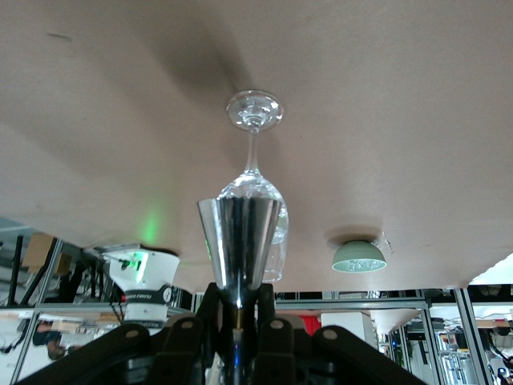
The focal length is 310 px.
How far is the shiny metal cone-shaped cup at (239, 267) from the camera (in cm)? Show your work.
Real span ≈ 4.9 cm
Edges: (239, 198), (239, 308)
Span in pixels = 308 − 198 = 110 px
Distance = focal length × real span / span in pixels = 310 × 4.9 / 110 = 13.8 cm
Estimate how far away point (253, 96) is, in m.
0.350
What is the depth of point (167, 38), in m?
0.288
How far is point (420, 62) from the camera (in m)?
0.306
